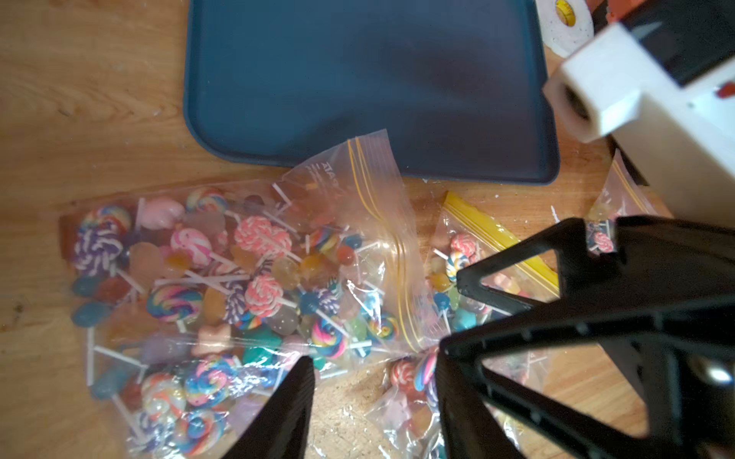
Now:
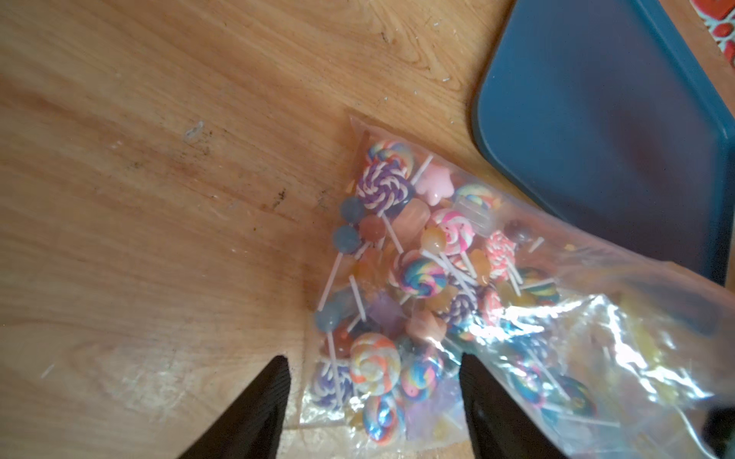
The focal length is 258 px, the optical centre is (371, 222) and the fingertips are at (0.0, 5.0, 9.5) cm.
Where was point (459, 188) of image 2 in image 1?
[186, 203]
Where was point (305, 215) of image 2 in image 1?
[55, 311]
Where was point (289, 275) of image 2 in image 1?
[63, 367]
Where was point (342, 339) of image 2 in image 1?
[134, 393]
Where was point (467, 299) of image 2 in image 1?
[235, 296]
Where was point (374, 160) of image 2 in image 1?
[83, 234]
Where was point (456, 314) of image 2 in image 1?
[233, 313]
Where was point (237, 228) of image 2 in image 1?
out of view
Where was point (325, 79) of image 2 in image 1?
[12, 186]
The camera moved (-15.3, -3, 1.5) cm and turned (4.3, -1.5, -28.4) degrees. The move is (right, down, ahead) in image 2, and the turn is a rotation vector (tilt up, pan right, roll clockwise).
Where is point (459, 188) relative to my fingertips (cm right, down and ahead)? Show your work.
Match in image 1: (186, 203)
Lens distortion: small
Corrected for the turn = (186, 203) rotated by (-4.3, 1.5, 28.4) degrees = (224, 140)
Disparity in x = 224 − 459 = -235 px
Pixels from centre = 224 − 371 = -147 px
Depth = (focal length × move right − pixels from centre × move ahead) ÷ disparity = (258 × (-15.3) − (-147) × 1.5) ÷ (-235) = (-3947.4 − (-220.5)) ÷ (-235) = -3726.9 ÷ (-235) = 15.9 cm
Right of the camera ≈ 5.4 cm
Down from the camera ≈ -1.9 cm
Offset = (right, down, depth) − fingertips = (5.4, -1.9, 15.9) − (0.0, 5.0, 9.5) = (5.4, -6.9, 6.4) cm
Between the fingers? no
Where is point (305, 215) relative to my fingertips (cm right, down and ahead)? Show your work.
Match in image 1: (55, 311)
Lens distortion: small
Corrected for the turn = (55, 311) rotated by (-4.3, 1.5, 28.4) degrees = (61, 172)
Disparity in x = 61 − 305 = -244 px
Pixels from centre = 61 − 371 = -310 px
Depth = (focal length × move right − pixels from centre × move ahead) ÷ disparity = (258 × (-15.3) − (-310) × 1.5) ÷ (-244) = (-3947.4 − (-465)) ÷ (-244) = -3482.4 ÷ (-244) = 14.3 cm
Right of the camera = (x − centre x) × depth ÷ focal length = (305 − 371) × 14.3 ÷ 258 = -3.7 cm
Down from the camera = (y − centre y) × depth ÷ focal length = (215 − 222) × 14.3 ÷ 258 = -0.4 cm
Offset = (right, down, depth) − fingertips = (-3.7, -0.4, 14.3) − (0.0, 5.0, 9.5) = (-3.7, -5.4, 4.8) cm
Between the fingers? no
